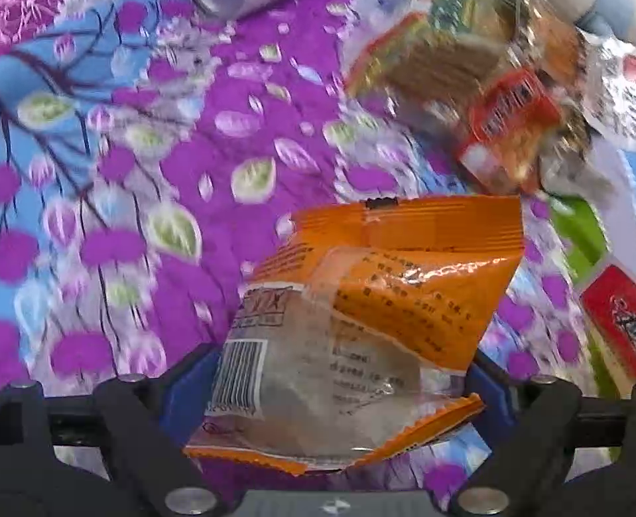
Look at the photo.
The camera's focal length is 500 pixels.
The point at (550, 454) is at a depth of 7.1 centimeters.
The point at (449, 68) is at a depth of 27.5 centimeters.
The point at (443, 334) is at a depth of 12.4 centimeters.
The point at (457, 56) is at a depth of 27.5 centimeters.
